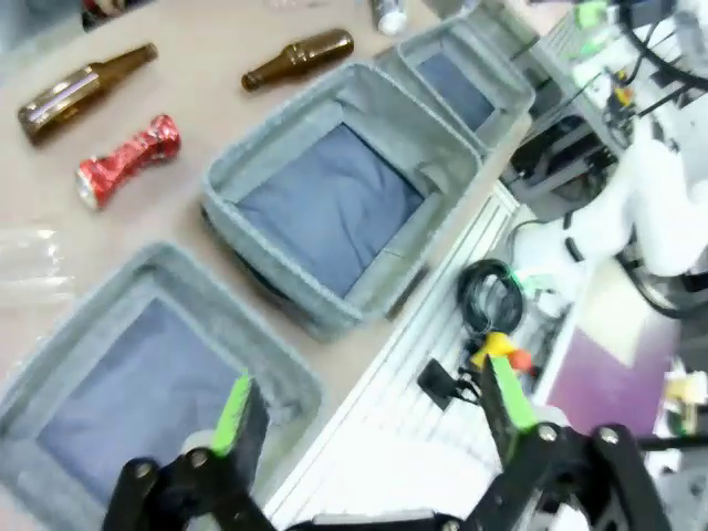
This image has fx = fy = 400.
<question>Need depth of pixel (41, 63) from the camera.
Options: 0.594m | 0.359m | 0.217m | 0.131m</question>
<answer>0.359m</answer>
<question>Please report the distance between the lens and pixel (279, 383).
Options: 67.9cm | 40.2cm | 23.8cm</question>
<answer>40.2cm</answer>
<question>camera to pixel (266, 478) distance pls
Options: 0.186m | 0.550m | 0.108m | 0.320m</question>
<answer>0.320m</answer>
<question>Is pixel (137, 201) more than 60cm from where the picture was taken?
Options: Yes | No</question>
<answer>No</answer>
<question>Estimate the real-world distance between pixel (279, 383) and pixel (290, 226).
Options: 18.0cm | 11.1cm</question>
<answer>18.0cm</answer>
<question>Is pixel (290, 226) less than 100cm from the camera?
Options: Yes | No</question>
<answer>Yes</answer>
